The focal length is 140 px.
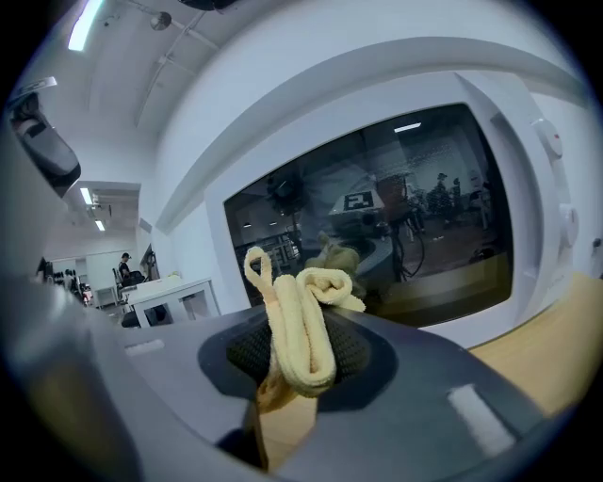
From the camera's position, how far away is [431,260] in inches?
3.17

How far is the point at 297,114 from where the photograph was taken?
0.555 m

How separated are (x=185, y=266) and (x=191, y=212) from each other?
24.67 inches

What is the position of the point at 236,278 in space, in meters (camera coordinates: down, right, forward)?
(0.053, -0.083, 0.167)

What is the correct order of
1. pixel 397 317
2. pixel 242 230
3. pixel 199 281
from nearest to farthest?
pixel 397 317 → pixel 242 230 → pixel 199 281

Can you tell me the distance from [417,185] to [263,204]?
131mm

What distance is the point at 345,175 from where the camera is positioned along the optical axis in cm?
10.0

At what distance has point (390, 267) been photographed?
0.096 meters

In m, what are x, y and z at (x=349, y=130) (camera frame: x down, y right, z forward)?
(-0.081, 0.036, 0.091)

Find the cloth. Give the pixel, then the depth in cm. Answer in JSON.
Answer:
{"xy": [299, 326], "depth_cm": 8.0}

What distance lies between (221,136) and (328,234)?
83.0 cm

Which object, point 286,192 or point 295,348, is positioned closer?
point 295,348

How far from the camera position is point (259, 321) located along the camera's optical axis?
76 millimetres

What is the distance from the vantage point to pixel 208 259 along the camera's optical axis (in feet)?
3.188

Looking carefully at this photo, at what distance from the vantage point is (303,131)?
10.6cm

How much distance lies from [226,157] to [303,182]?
934 millimetres

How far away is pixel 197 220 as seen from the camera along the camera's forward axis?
1022 mm

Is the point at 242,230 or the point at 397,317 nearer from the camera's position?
the point at 397,317
